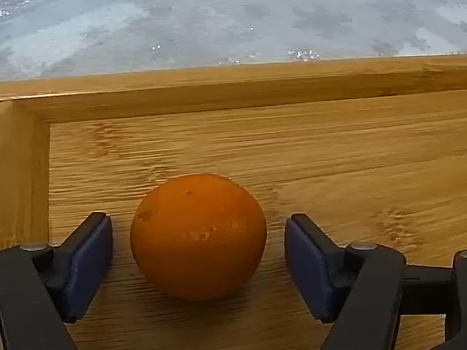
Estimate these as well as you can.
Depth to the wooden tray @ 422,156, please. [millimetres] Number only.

210

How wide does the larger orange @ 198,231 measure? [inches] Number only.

1.6

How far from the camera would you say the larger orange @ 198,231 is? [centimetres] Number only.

13.7

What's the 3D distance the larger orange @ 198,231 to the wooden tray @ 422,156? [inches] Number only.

4.9

